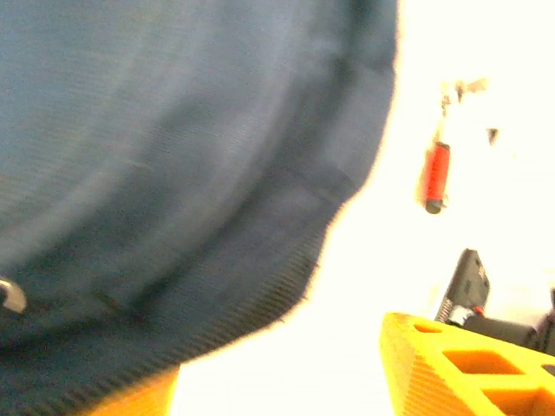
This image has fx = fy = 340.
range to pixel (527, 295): 53 cm
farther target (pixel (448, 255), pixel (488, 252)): pixel (488, 252)
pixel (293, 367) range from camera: 20 cm
